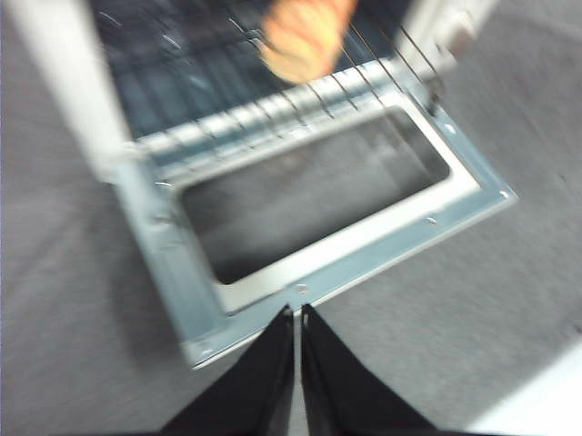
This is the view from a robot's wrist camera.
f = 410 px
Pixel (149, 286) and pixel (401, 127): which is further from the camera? pixel (401, 127)
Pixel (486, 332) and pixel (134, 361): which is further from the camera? pixel (486, 332)
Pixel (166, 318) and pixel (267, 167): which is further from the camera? pixel (267, 167)
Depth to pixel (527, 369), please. 33.6 centimetres
